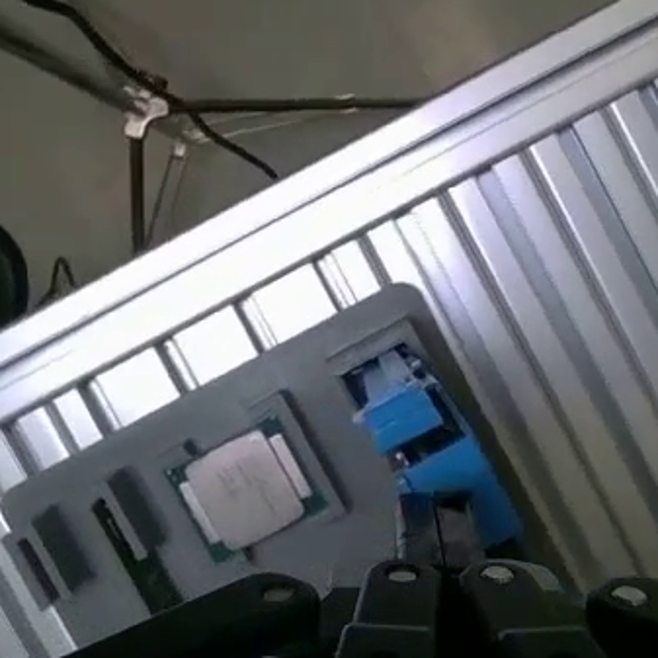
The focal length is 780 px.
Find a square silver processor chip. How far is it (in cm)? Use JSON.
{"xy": [246, 487], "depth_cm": 31.9}
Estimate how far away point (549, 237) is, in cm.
33.6
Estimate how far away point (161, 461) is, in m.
0.327
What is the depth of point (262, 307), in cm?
33.9
